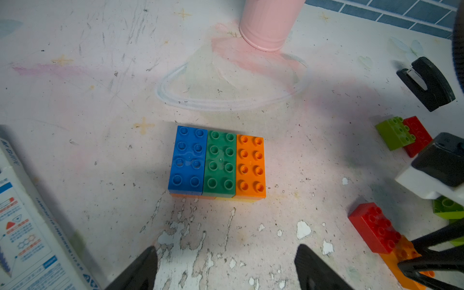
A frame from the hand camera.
So if the green brick seen at x=221, y=143 were to go to where the blue brick seen at x=189, y=156 is, what's that move in the camera's left/right, up/down and forward/back?
A) right: 0.032 metres, down: 0.013 metres, back: 0.012 metres
B) left: 0.032 metres, down: 0.013 metres, back: 0.012 metres
Answer: B)
So in this frame, is the gripper off to the right or the left of the orange brick seen at x=250, y=187?
A) right
B) left
Answer: B)
i'm wondering: would 0.04 metres forward leave the fingertips short of the orange brick seen at x=250, y=187?
A) Yes
B) No
Answer: A)
Tell me whether the orange brick seen at x=250, y=187 needs to go down or up in the image to reach the green brick seen at x=221, y=143.
A) up
B) down
Answer: A)
